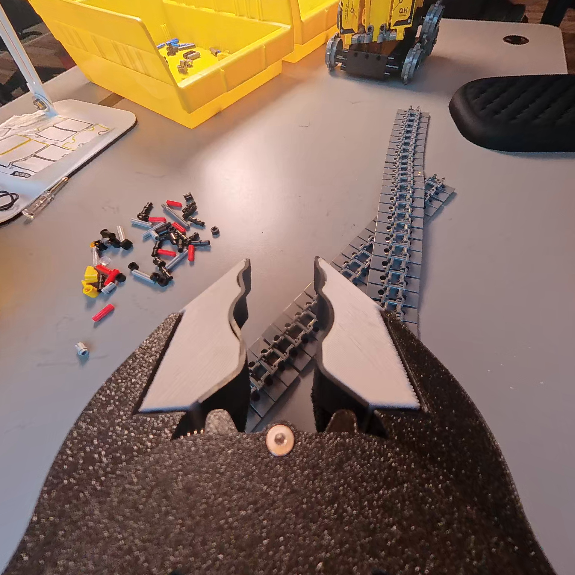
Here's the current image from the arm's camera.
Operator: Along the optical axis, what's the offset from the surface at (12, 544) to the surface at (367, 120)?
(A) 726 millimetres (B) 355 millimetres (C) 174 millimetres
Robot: (C) 174 millimetres
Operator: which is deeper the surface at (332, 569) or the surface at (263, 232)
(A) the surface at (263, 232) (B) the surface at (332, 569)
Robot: (A) the surface at (263, 232)
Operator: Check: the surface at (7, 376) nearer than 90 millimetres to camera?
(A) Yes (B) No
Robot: (B) No
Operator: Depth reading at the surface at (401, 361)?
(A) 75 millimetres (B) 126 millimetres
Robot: (A) 75 millimetres
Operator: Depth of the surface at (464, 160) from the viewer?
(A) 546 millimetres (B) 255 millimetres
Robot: (B) 255 millimetres
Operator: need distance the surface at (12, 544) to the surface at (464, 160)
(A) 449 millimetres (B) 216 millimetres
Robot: (A) 449 millimetres
